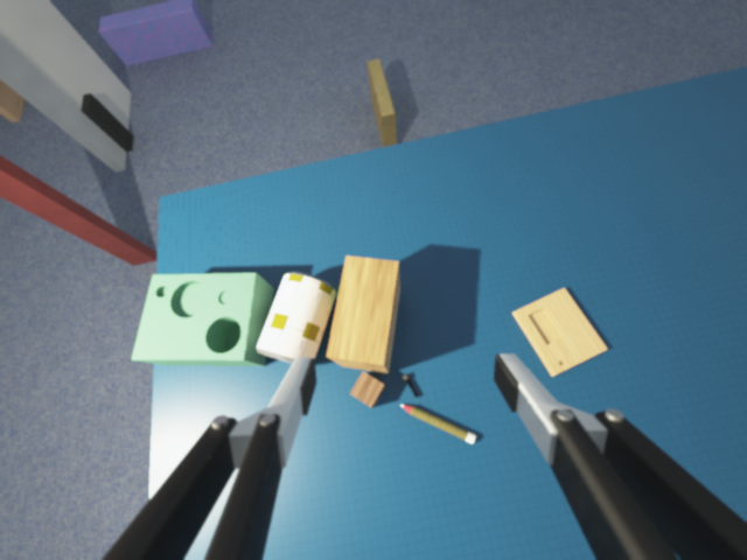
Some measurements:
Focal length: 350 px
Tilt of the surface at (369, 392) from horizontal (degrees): 1
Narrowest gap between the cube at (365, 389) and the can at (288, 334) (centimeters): 6
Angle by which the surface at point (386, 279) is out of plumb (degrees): 90
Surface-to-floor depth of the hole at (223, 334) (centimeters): 5
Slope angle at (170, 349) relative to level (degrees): 0
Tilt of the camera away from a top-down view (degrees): 21
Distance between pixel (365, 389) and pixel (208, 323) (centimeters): 22
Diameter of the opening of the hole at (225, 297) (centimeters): 2
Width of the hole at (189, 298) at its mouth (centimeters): 5
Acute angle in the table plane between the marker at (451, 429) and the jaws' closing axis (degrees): 25
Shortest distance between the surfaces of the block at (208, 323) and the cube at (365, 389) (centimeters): 13
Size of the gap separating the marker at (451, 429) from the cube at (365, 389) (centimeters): 3
